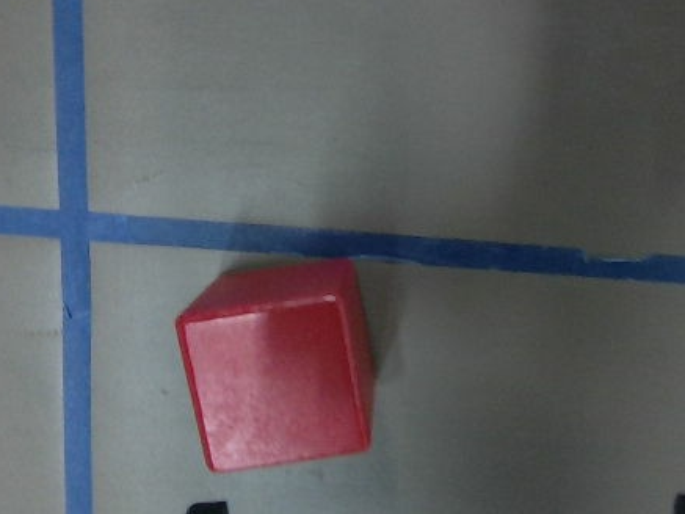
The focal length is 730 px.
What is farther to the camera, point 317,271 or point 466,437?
point 466,437

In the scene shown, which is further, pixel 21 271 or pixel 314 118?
pixel 21 271

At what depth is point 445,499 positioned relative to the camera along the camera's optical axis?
298 millimetres

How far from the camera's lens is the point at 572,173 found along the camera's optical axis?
0.858ft

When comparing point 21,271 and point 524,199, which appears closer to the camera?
point 524,199

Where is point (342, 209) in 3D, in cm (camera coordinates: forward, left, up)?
(27.4, 0.0, 1.8)

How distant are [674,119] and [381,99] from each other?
0.105 meters

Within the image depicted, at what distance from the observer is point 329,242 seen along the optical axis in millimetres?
276

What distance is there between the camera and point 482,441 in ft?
0.949

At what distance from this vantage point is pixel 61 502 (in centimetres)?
31.6

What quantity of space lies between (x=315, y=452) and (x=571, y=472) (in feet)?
0.376

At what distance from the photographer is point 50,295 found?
0.292 meters

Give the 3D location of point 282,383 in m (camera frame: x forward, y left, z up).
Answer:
(0.234, 0.019, -0.040)

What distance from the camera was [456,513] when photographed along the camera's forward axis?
299 mm

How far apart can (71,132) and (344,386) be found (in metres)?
0.139

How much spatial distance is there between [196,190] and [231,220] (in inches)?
0.66

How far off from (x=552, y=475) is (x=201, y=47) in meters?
0.212

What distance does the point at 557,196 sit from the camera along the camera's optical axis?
264 mm

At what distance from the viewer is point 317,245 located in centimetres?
27.7

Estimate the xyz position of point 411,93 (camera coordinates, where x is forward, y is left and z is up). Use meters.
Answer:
(0.261, -0.025, 0.059)

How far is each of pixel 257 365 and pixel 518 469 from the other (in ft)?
0.406
